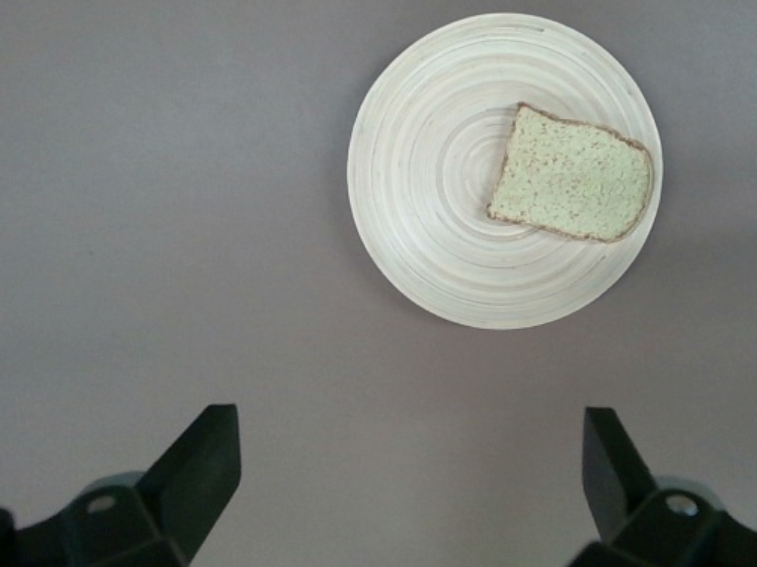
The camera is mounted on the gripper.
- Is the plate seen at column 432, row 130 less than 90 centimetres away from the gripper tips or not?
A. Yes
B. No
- A
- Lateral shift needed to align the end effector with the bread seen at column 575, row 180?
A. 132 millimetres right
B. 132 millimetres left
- A
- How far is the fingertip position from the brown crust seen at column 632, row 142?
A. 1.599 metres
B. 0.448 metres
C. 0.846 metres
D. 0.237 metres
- B
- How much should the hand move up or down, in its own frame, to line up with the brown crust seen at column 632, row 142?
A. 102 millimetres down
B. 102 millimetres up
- B
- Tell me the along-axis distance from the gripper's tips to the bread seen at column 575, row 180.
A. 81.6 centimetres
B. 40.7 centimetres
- B
